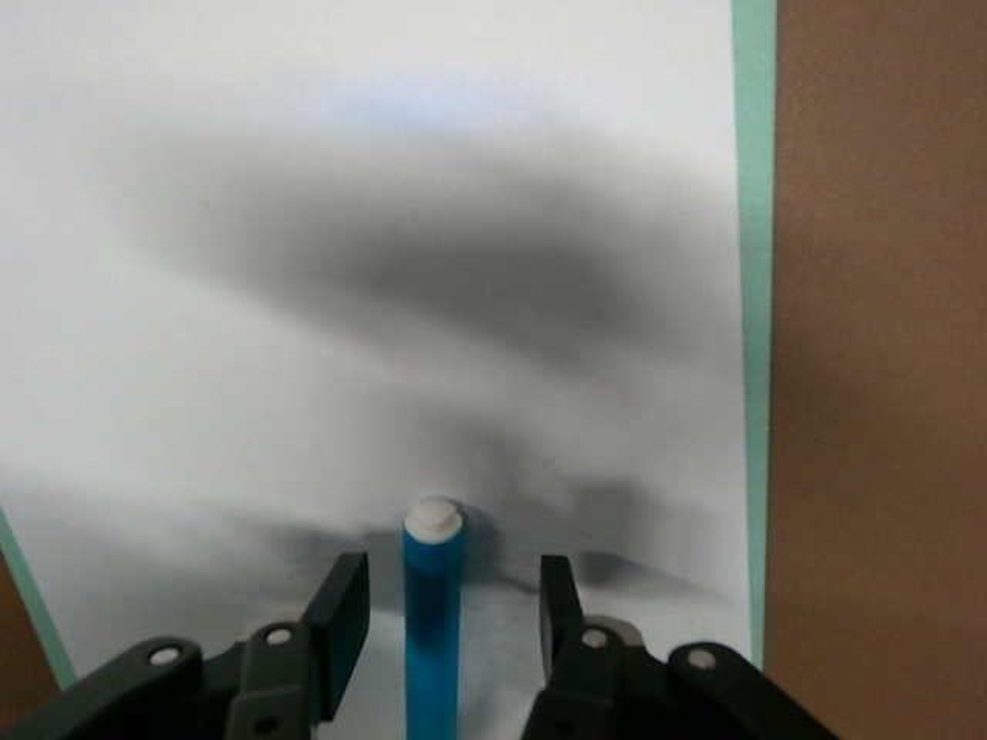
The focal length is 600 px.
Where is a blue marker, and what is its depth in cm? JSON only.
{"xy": [434, 524], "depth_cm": 15.7}
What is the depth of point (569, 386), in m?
0.15
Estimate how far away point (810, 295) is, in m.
0.14
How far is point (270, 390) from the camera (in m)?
0.16
